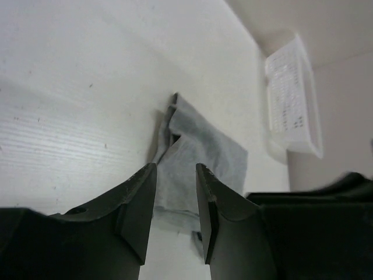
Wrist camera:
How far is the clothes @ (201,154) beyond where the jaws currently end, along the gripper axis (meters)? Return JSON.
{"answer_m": 0.121}
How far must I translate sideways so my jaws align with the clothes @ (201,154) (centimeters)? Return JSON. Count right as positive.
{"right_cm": 3.3}
